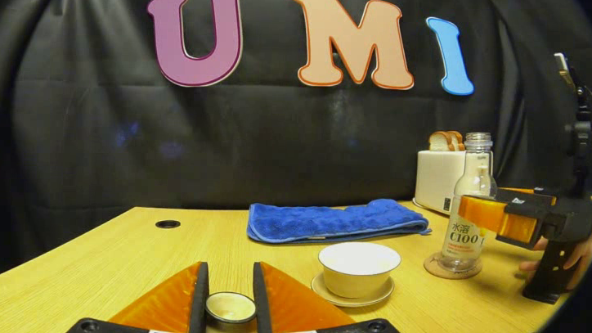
What is the direct line distance between the open teacup located at (360,267) and the spot at (147,201) (inches)? Close to 22.7 inches.
Less than 5 inches from the camera: is that where the open teacup located at (360,267) is? (yes/no) no
Estimate how far from the lens the spot at (147,201) is. Report lengths in inches. Depth: 23.4 inches.
Say the depth of the spot at (43,173). Report lengths in inches. Estimated at 15.9 inches.
Distance from camera: which is greater, the spot at (56,282) or the spot at (172,111)? Looks like the spot at (172,111).
What's the camera depth reading for the spot at (371,240) (inches)? 17.2 inches, roughly.
What is the distance between the camera and the spot at (181,327) (inches)? Depth: 3.0 inches.
What distance is there between the spot at (172,111) and the spot at (43,173) (inches)? Close to 14.9 inches.
